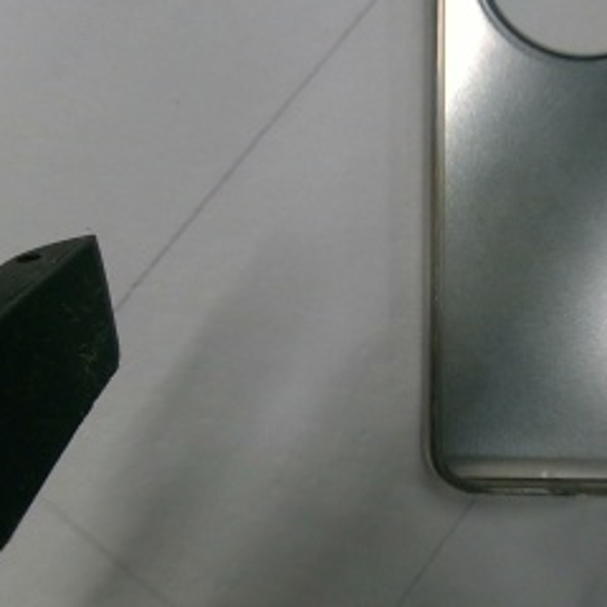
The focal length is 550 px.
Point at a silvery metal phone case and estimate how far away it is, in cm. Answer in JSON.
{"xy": [603, 150], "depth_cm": 13.6}
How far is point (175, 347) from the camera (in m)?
0.128
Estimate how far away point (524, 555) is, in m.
0.124
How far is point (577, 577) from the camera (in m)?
0.124
